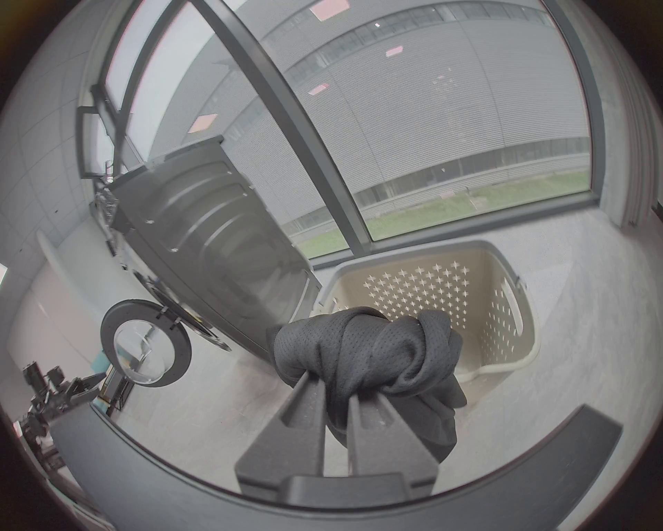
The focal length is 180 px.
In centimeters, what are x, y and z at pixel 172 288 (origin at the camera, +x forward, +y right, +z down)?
(30.1, -34.0, 5.0)

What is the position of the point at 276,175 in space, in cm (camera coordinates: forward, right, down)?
(88.3, -29.7, -48.0)

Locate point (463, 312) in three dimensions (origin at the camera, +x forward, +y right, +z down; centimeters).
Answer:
(41.3, 36.0, 12.9)

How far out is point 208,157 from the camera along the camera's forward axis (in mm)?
398

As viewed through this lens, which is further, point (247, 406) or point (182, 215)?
point (247, 406)

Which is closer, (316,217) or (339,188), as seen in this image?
(339,188)

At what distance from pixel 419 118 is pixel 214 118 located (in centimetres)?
103.0

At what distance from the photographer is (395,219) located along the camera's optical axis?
0.899m

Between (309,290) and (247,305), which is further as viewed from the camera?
(309,290)

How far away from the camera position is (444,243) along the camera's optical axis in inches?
12.78

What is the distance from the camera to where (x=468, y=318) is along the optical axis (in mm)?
415

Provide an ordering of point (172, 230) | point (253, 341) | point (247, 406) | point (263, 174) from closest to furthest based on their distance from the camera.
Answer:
point (172, 230) → point (253, 341) → point (247, 406) → point (263, 174)

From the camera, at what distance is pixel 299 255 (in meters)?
0.664

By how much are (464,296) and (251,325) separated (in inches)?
21.88

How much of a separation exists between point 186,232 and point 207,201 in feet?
0.343

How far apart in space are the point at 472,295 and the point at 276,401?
774mm

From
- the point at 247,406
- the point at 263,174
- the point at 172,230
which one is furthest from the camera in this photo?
the point at 263,174

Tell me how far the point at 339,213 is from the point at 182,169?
620 mm

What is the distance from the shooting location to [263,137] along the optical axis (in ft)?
2.430

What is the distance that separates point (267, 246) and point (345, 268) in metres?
0.266

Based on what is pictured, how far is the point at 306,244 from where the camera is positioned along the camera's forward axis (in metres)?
1.183

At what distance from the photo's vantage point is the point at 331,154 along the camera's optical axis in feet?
2.486

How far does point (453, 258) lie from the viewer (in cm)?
33.0
